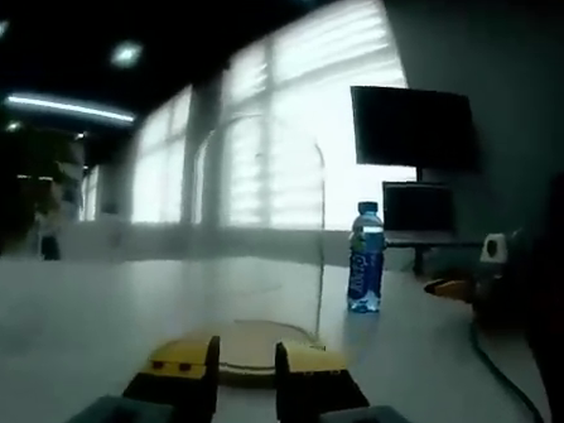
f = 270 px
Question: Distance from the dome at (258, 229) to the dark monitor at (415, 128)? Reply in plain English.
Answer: The actual distance between the dark monitor at (415, 128) and the dome at (258, 229) is close to 112.7 cm.

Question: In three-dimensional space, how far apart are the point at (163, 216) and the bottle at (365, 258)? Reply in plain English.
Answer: The point at (163, 216) and the bottle at (365, 258) sit about 299.1 cm from each other.

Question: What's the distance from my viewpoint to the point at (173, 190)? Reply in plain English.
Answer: The point at (173, 190) lies at roughly 293.5 cm from the camera.

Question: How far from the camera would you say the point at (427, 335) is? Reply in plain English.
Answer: The point at (427, 335) appears at a camera distance of 33.0 cm.

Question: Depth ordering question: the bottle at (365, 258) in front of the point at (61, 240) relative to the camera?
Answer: yep

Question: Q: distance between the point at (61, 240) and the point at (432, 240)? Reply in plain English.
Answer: The point at (61, 240) and the point at (432, 240) are 159.5 cm apart.

